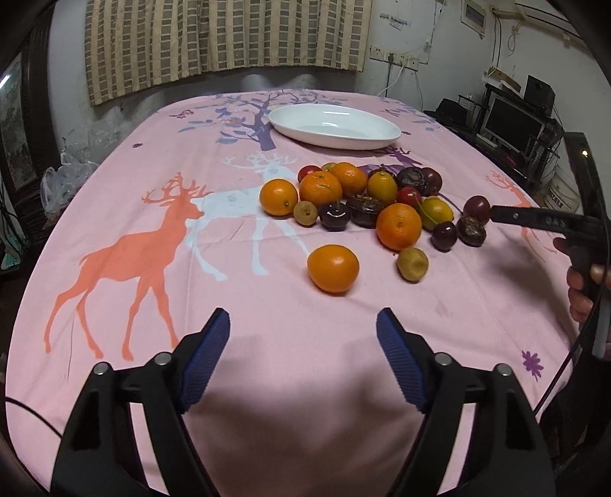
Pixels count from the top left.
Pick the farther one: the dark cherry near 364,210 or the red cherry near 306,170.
the red cherry
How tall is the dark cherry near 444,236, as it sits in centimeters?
roughly 2.0 centimeters
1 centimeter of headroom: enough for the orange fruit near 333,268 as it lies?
no
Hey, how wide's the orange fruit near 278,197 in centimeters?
roughly 3.7 centimeters
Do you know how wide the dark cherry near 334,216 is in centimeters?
roughly 2.9 centimeters
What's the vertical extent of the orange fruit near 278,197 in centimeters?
roughly 2.9 centimeters
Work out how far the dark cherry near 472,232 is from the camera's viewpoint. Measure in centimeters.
roughly 21.9 centimeters
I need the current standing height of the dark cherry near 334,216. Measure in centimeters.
roughly 1.9 centimeters
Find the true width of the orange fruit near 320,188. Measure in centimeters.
roughly 4.3 centimeters
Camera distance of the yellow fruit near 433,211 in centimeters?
roughly 22.0 centimeters
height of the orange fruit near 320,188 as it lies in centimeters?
roughly 3.1 centimeters
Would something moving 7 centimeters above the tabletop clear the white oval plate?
yes
